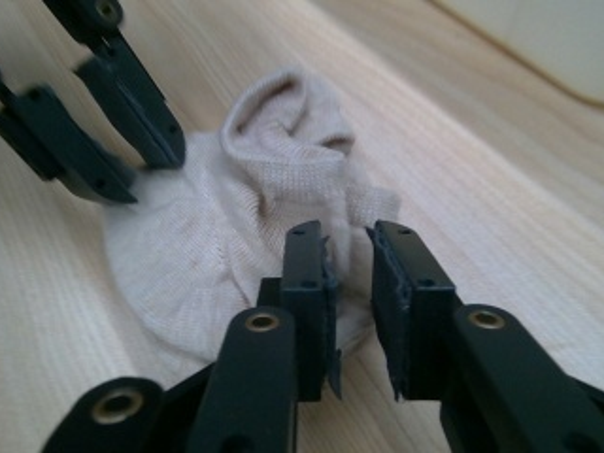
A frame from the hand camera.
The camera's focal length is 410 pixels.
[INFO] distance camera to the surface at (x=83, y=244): 5.7 in
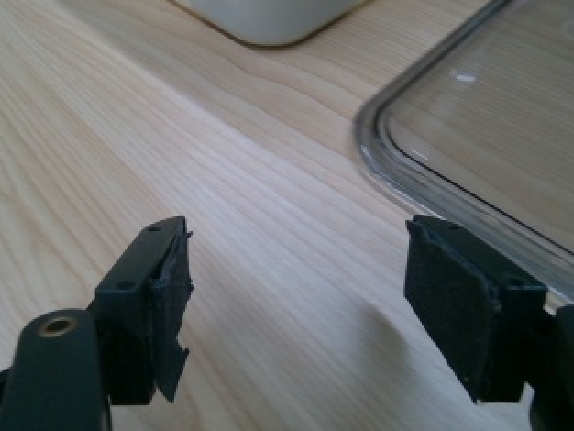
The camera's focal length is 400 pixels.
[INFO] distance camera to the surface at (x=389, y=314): 4.6 in
